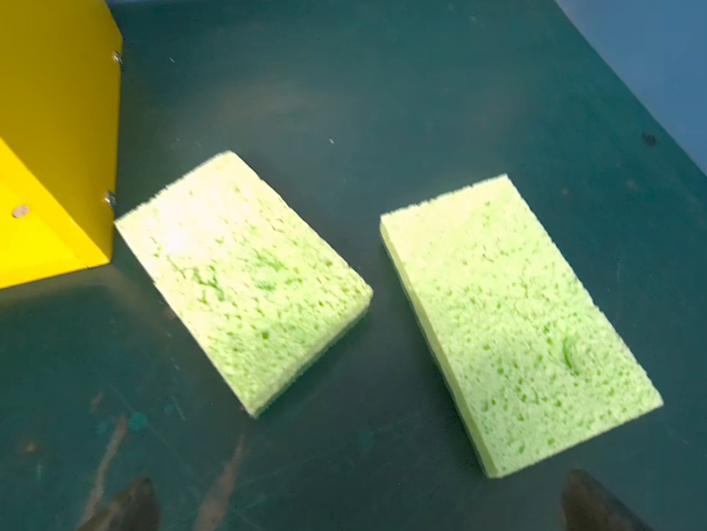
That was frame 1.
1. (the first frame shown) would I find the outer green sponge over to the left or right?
right
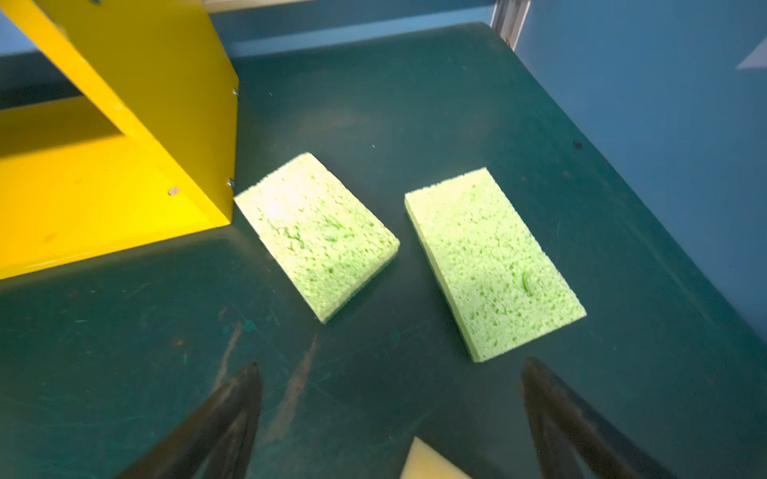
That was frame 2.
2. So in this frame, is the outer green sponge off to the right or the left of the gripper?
right
